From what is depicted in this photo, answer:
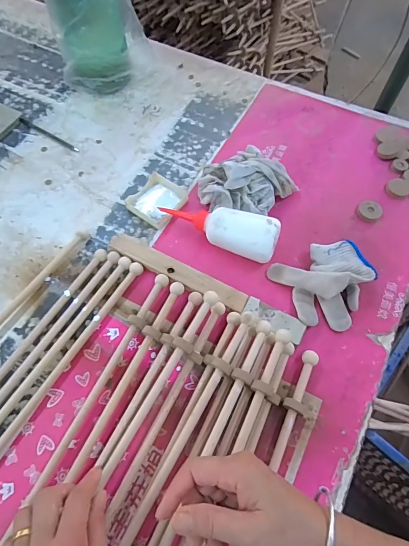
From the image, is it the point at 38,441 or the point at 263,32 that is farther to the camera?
the point at 263,32

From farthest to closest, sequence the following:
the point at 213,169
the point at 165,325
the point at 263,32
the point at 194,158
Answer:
the point at 263,32 > the point at 194,158 > the point at 213,169 > the point at 165,325

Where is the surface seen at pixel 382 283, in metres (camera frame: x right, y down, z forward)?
(0.249, 0.014, 0.494)

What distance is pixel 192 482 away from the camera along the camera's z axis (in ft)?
0.988

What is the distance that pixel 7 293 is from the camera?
49.0 centimetres

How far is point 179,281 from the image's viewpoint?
48.1 centimetres

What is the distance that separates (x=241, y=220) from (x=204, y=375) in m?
0.206

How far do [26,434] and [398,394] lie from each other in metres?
0.998

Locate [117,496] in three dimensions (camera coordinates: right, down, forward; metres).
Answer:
(-0.090, 0.233, 0.368)

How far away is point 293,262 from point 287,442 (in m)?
0.238

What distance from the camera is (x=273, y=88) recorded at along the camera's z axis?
68.1cm

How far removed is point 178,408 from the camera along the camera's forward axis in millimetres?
423

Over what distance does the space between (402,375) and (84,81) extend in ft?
3.536

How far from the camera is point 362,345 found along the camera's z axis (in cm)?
45.4

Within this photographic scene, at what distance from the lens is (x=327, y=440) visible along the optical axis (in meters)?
0.404

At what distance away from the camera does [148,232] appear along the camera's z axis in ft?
1.767

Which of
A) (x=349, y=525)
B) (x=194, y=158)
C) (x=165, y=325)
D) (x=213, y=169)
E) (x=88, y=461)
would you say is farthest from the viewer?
(x=194, y=158)

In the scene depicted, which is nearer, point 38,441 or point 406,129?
point 38,441

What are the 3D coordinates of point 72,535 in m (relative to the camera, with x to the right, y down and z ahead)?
(-0.111, 0.220, 0.296)

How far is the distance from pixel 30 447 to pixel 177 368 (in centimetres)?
18.7

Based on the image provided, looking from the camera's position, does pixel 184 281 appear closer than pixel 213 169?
Yes

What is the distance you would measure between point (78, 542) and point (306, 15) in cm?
181.2

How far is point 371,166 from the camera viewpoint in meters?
0.590
